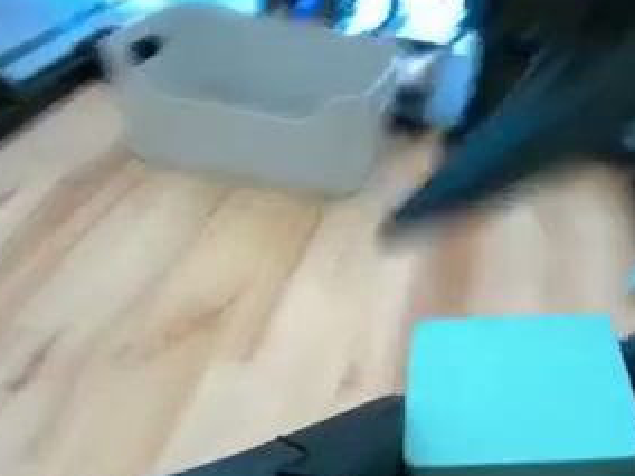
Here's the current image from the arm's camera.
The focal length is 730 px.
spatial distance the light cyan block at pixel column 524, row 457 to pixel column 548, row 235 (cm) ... 46
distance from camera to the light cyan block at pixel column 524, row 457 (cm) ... 9
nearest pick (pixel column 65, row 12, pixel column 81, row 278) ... pixel column 81, row 278
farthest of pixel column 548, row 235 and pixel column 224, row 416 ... pixel column 548, row 235
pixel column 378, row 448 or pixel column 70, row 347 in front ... pixel column 378, row 448
